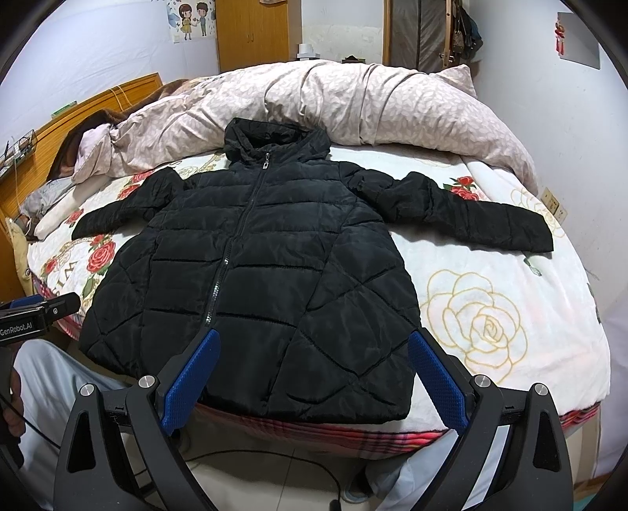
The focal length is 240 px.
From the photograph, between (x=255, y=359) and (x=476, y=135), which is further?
(x=476, y=135)

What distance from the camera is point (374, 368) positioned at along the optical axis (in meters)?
0.213

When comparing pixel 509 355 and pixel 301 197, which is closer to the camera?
pixel 509 355

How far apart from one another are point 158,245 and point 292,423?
13.56 inches

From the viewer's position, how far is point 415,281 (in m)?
0.330

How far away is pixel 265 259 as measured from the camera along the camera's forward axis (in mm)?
321

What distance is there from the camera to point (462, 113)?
491 millimetres

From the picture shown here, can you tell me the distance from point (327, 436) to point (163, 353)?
22.0 centimetres

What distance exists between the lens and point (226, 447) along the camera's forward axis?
0.465 metres

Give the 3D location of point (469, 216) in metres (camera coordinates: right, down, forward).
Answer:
(0.303, -0.091, 0.390)

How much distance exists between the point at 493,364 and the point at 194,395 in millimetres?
331

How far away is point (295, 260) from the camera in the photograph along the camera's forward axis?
12.44 inches

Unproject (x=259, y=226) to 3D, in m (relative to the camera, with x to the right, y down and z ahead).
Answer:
(-0.084, -0.059, 0.375)

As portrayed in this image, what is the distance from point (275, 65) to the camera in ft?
2.277

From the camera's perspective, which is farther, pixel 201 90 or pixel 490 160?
pixel 201 90

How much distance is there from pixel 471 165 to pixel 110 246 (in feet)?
3.146

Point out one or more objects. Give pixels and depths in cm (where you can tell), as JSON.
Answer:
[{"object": "wooden wardrobe", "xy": [255, 35]}, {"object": "rumpled pale pink duvet", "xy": [373, 110], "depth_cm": 57.8}, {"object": "white rose-print blanket", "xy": [490, 314], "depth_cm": 27.7}]

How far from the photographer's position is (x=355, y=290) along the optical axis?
28.3cm
